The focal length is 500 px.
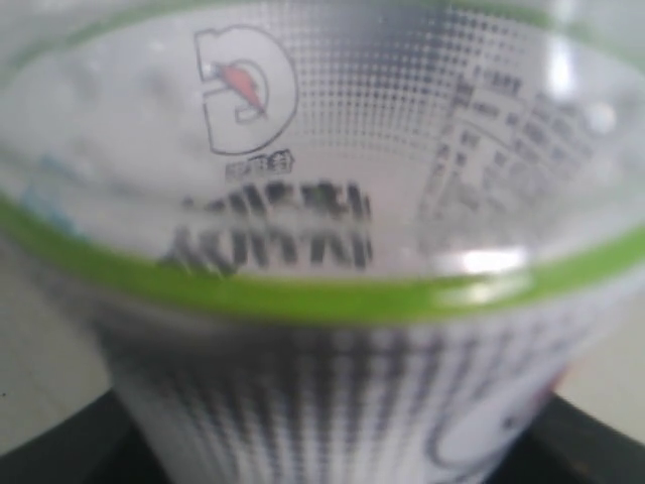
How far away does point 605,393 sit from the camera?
0.261 meters

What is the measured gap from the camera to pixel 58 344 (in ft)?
0.635

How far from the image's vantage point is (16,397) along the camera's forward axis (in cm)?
17.6

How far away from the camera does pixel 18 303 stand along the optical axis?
20.1cm

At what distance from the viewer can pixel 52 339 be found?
0.195 meters

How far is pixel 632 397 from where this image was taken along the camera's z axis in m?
0.266

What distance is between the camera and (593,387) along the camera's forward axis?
26.2 cm

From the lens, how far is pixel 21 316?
0.198m

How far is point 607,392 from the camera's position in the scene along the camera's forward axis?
26.3 centimetres
